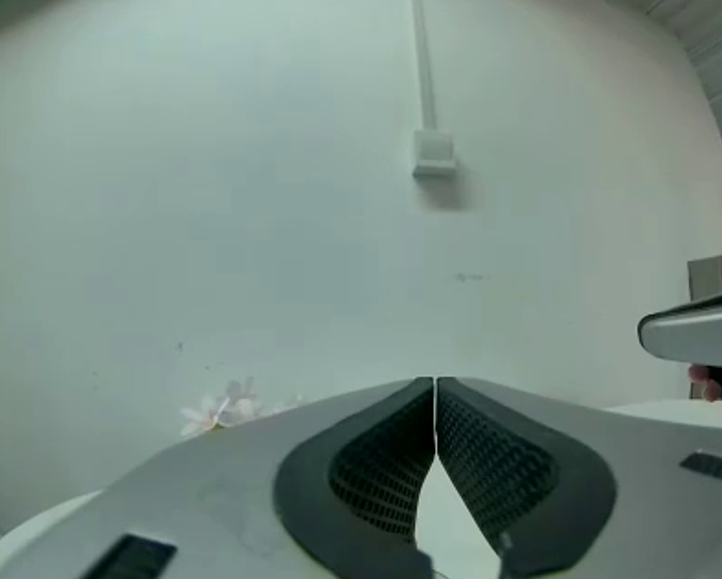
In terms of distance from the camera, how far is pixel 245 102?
1.618 ft

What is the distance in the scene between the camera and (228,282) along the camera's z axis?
49.9 cm

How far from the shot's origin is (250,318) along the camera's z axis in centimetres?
50.1

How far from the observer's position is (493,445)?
71 mm

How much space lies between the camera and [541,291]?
0.524m

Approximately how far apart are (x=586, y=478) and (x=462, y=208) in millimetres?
542

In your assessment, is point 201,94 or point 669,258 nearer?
point 201,94

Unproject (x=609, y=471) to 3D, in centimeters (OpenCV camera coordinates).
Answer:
(4.9, 4.2, 4.0)

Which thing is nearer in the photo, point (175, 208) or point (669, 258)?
point (175, 208)

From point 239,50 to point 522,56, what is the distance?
74.4 cm

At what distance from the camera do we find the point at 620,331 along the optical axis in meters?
0.532

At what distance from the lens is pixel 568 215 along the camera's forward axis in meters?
0.525

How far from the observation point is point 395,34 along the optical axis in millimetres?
501

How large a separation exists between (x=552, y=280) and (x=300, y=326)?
0.535 metres

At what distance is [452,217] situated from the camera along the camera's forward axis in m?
0.517

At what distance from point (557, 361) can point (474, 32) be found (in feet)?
2.907

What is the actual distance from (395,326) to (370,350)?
6.4 centimetres

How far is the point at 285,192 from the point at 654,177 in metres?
1.108

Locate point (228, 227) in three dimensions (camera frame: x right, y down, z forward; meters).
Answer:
(-0.246, -0.108, 0.497)

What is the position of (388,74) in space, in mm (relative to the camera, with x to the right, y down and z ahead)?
(41, -473, 503)
